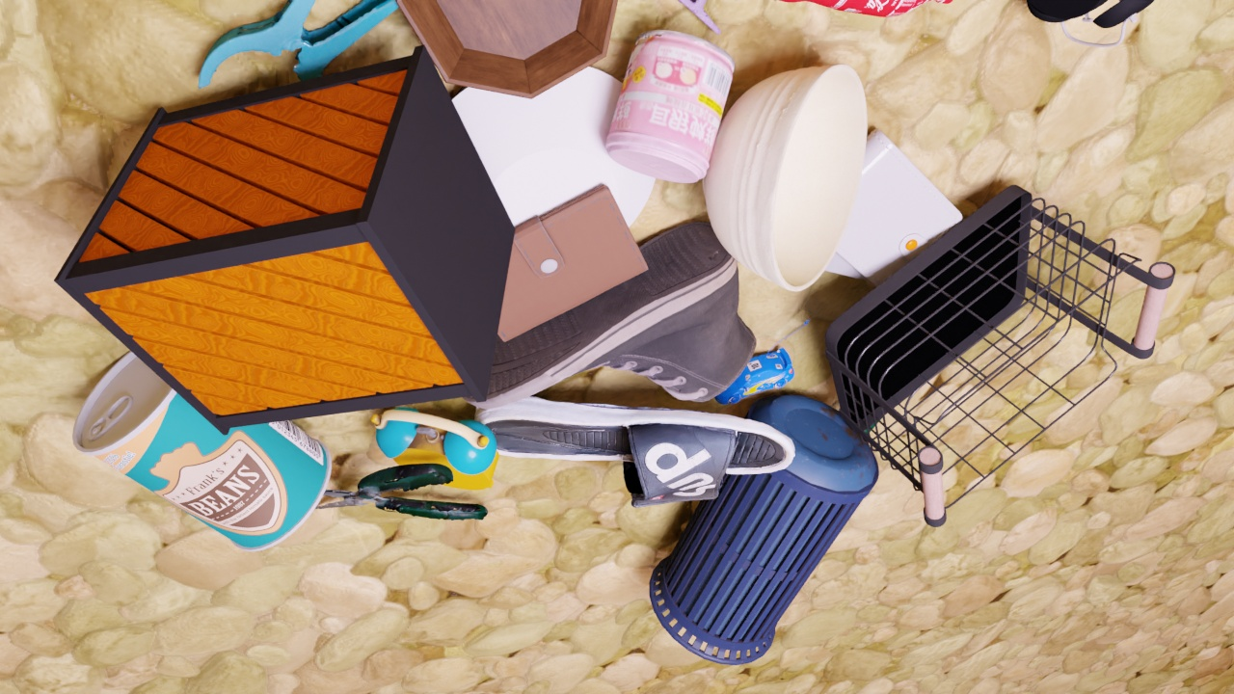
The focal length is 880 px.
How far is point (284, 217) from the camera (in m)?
0.438
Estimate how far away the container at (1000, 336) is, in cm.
71.4
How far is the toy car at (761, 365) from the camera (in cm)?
76.8
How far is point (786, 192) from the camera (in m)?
0.568
